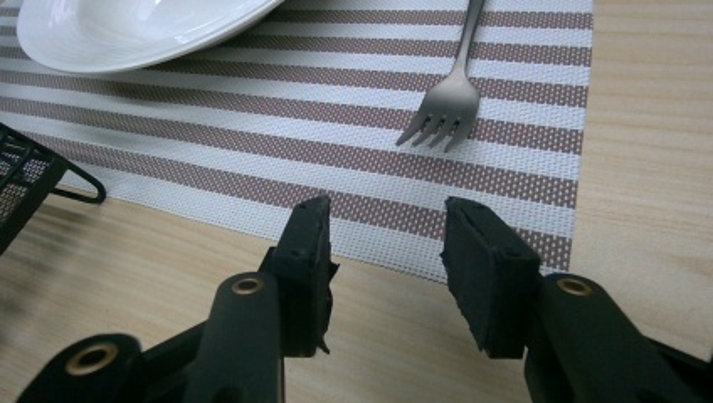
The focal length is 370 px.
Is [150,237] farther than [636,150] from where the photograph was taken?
Yes

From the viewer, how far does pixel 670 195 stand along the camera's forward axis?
120 millimetres

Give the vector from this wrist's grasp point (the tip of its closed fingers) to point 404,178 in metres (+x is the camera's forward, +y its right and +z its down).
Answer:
(0.032, 0.010, -0.015)

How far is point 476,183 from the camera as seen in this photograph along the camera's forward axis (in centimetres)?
13.7

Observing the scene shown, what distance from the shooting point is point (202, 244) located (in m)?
0.15

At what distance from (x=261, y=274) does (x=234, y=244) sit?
3.19 inches

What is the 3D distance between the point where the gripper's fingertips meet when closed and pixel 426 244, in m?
0.03

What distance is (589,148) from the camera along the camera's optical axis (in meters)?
0.13

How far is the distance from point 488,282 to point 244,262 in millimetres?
99

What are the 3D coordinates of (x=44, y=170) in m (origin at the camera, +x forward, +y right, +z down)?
(0.147, -0.126, -0.012)

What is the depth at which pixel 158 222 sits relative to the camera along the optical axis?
0.16 m

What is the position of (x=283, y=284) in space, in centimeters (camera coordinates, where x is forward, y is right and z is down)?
(7.2, -1.4, 1.6)

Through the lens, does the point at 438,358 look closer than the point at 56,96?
Yes

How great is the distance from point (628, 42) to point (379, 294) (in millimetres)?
148

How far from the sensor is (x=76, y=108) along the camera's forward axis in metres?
0.22

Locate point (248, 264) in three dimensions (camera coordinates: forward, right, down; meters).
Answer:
(0.141, -0.042, 0.025)

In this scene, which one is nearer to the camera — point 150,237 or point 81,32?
point 150,237

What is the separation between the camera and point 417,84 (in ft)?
0.55

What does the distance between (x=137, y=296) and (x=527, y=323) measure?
0.14m

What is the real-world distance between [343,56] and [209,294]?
5.11 inches

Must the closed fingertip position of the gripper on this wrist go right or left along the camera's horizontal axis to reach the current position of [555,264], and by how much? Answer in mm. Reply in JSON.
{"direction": "right", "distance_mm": 55}

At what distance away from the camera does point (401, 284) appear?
4.92 inches

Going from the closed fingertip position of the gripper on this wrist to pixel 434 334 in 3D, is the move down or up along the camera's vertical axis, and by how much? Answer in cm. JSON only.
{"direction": "down", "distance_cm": 3.6}

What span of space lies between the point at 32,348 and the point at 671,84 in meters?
0.27

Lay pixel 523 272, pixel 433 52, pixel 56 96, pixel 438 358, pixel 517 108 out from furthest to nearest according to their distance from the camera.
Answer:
pixel 56 96 > pixel 433 52 > pixel 517 108 > pixel 438 358 > pixel 523 272

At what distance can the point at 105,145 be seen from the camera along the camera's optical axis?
0.20 metres

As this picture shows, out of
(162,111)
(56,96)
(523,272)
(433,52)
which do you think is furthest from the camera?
(56,96)
